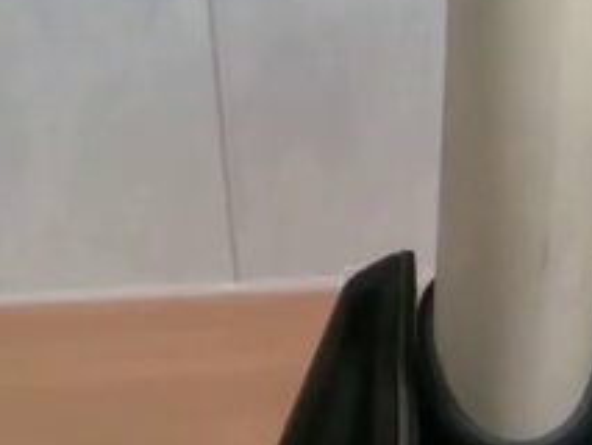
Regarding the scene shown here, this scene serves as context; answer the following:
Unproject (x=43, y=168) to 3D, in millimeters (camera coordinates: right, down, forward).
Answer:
(-168, -34, 651)

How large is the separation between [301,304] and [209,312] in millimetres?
66

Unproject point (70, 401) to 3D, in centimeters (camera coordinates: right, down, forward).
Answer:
(-13.7, 11.2, 57.2)

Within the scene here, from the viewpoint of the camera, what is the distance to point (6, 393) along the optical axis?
58.0 cm

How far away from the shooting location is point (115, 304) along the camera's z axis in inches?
26.05

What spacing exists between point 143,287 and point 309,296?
0.402ft

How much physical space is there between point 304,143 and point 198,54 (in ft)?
0.301

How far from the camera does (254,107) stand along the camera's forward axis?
631 millimetres

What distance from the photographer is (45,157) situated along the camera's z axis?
645mm

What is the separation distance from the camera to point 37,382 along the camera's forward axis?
0.590 m

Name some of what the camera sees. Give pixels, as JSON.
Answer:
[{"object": "knife", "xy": [523, 132]}]

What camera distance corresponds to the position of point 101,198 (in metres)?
0.666

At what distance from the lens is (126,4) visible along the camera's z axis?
59.2 cm

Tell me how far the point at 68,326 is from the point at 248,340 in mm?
123

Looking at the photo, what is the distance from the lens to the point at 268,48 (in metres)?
0.609
